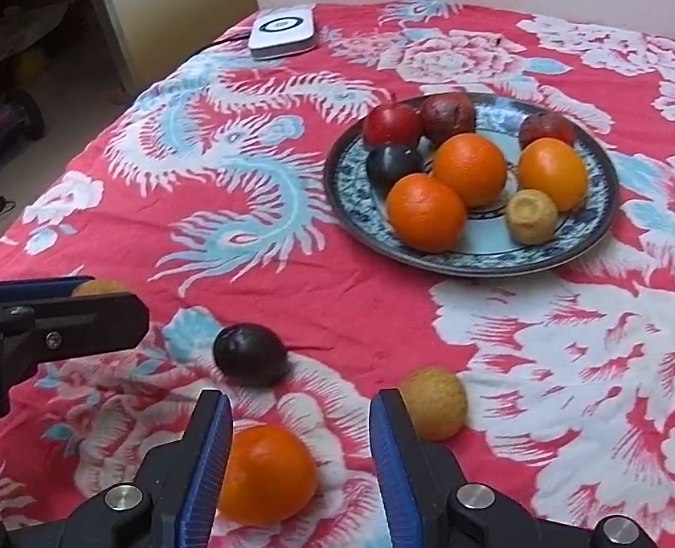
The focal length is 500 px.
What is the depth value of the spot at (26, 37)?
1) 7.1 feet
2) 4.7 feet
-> 1)
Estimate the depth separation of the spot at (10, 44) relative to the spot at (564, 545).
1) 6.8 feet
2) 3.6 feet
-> 1)
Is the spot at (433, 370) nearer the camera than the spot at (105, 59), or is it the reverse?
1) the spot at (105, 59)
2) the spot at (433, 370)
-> 2)
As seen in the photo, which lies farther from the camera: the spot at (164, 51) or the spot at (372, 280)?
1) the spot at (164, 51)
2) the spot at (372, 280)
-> 1)
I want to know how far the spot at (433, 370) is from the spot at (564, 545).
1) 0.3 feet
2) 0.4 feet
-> 1)
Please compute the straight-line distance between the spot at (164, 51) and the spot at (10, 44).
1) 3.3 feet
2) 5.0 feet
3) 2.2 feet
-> 2)
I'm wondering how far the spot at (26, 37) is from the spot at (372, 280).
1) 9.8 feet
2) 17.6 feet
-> 1)
